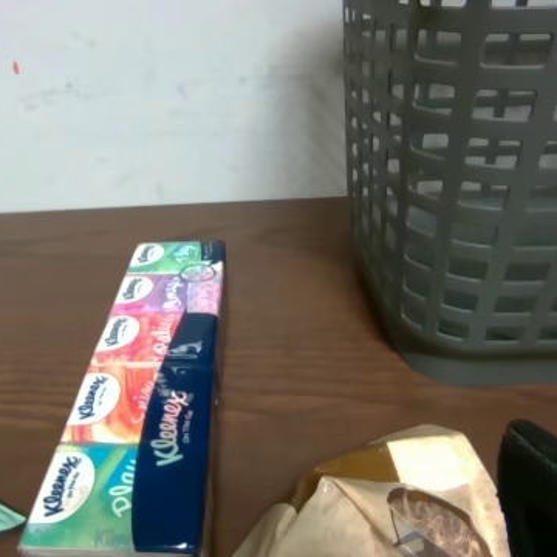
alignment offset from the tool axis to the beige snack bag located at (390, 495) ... 0.071 metres to the right, 0.097 metres down
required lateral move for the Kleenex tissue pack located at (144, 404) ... left
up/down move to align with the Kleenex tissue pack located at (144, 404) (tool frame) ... 0.101 metres down
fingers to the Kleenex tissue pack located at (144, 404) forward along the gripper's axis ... 0.134 metres
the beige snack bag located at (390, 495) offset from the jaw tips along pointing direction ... 0.074 metres
